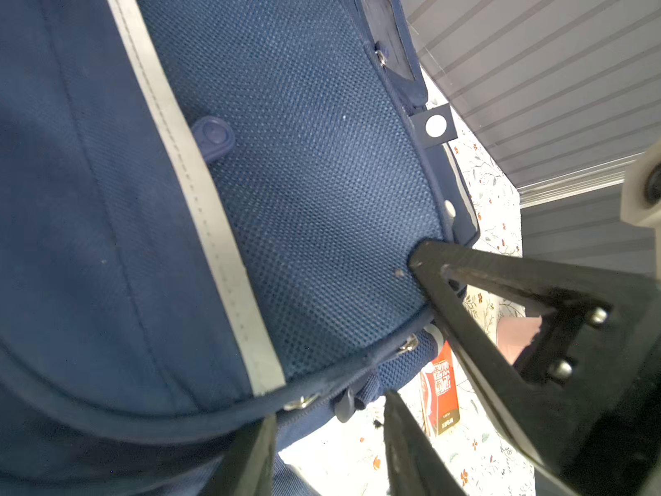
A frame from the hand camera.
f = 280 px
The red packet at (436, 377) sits 32.8 centimetres from the gripper's fingertips.
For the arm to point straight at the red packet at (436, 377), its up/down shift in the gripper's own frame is 22.1 centimetres down.
